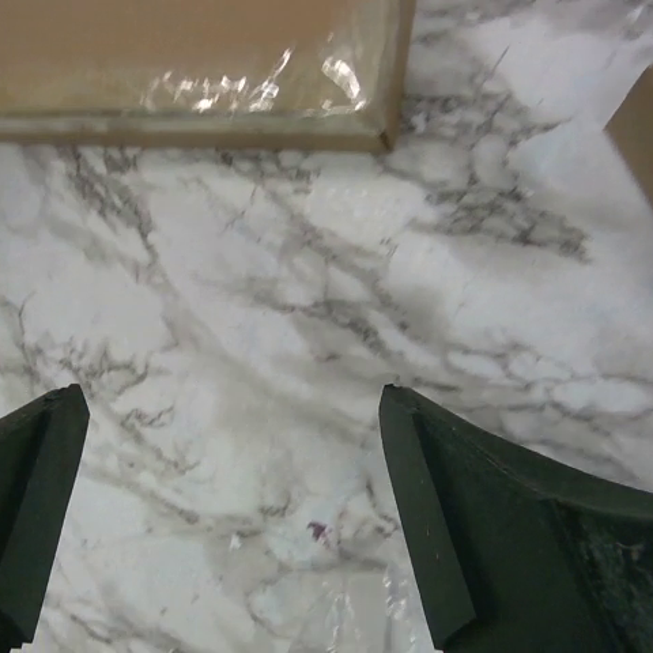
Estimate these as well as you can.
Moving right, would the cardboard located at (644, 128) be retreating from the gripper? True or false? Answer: True.
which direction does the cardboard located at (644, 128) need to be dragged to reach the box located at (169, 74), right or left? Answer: Left.
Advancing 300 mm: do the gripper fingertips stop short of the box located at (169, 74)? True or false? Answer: False.
